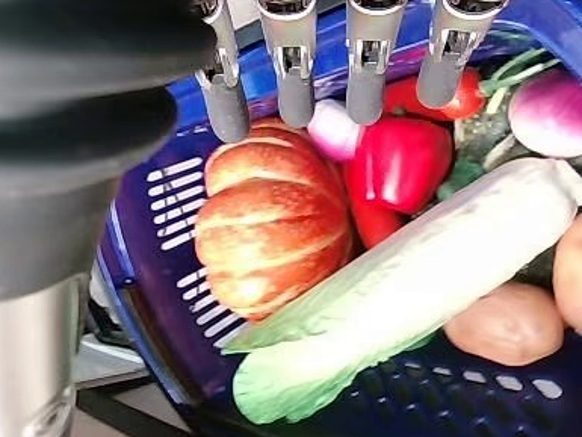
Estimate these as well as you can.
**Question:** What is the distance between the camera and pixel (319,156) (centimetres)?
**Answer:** The camera is 47.1 cm from pixel (319,156).

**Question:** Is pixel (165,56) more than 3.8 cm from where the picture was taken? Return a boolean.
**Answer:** true

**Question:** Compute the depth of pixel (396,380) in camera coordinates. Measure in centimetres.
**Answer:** Approximately 44.9 cm.

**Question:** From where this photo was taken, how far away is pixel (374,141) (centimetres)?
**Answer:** Its depth is about 43.8 cm.

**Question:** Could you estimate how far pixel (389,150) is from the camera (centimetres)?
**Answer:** Looks like 43.1 cm.

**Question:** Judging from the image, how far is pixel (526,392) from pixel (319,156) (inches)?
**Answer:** Estimated: 11.0 in.

